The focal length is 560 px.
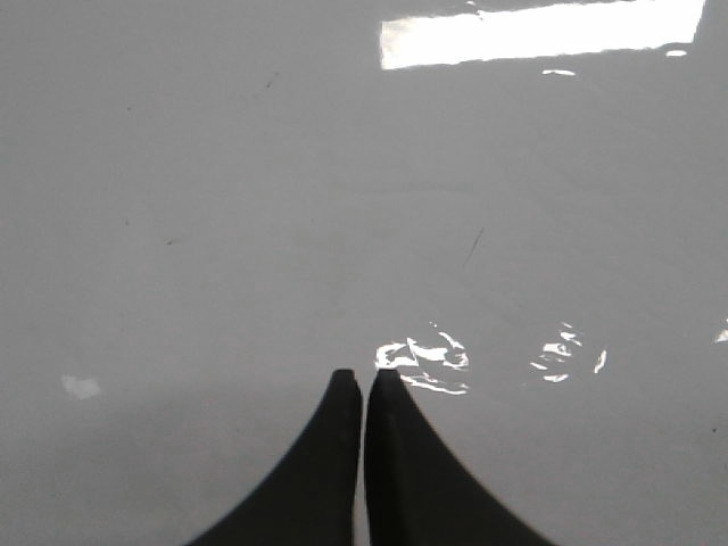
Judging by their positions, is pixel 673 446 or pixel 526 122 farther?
pixel 526 122

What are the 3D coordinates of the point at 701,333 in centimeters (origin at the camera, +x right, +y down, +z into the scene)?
(11.7, 2.9, 19.7)

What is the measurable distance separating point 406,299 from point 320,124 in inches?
2.97

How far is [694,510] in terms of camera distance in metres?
0.18

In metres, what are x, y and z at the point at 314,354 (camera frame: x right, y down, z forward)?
(-0.017, 0.036, 0.194)

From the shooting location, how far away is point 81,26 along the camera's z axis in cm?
22.4

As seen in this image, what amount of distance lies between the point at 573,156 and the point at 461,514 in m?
0.18

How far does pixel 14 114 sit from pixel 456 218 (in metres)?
0.17

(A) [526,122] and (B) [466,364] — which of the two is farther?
(A) [526,122]

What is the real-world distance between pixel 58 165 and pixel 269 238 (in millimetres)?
83

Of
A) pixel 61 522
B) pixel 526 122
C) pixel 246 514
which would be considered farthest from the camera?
pixel 526 122

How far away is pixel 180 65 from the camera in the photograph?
221 millimetres

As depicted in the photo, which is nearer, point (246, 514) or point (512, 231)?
point (246, 514)

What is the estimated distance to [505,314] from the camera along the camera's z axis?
0.20m

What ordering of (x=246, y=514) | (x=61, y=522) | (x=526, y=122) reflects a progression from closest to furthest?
(x=246, y=514)
(x=61, y=522)
(x=526, y=122)

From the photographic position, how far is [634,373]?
0.19 metres

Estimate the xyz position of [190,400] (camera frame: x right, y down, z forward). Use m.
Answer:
(-0.059, 0.051, 0.190)

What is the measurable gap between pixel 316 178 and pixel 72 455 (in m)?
0.12

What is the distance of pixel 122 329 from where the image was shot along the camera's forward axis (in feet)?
0.64

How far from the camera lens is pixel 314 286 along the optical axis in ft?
0.66

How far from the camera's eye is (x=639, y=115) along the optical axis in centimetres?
21.9

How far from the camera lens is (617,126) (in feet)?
0.72

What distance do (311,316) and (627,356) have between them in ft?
0.36
